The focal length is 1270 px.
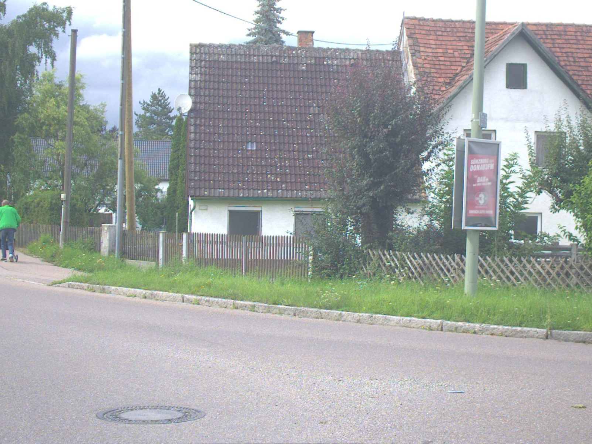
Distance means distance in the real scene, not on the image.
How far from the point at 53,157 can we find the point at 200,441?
196 feet

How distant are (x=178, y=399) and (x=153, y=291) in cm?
1031

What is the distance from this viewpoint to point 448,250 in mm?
25443

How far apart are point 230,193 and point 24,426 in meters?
30.2

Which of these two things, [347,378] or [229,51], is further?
[229,51]

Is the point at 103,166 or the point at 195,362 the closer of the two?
the point at 195,362

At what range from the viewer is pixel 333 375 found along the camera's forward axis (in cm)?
1134

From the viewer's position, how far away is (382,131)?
24.7 metres

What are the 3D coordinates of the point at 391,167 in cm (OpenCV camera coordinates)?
(191, -108, 2541)

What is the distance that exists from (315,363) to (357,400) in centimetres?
218

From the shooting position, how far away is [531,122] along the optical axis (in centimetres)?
4010

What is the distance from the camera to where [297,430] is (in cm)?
870

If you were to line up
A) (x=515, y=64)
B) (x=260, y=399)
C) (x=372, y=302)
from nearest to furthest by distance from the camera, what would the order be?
(x=260, y=399) → (x=372, y=302) → (x=515, y=64)

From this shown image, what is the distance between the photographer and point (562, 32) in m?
43.9

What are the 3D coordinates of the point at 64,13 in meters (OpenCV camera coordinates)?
(-13.41, -12.03, 73.28)

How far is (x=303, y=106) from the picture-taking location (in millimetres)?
41720

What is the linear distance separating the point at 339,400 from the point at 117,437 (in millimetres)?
2149

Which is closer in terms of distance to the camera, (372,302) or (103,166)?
(372,302)

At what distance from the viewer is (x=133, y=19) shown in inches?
1354

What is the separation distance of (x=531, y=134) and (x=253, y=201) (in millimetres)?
9062

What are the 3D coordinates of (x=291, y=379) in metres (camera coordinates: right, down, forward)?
(-0.04, 1.37, 11.06)

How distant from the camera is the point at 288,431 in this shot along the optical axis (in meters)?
8.53

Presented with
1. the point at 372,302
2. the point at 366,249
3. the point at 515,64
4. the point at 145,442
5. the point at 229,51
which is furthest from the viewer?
the point at 229,51
